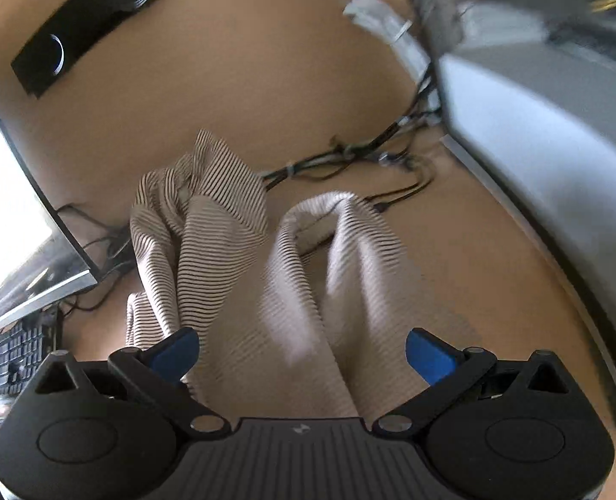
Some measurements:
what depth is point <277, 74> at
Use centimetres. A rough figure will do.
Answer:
28 cm
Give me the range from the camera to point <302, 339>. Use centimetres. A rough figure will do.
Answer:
18 cm
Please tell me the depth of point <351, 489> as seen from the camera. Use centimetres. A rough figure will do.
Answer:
4 cm
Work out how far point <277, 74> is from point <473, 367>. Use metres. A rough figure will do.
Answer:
0.31 m
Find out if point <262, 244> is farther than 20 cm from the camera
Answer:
yes
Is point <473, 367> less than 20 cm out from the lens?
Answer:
yes
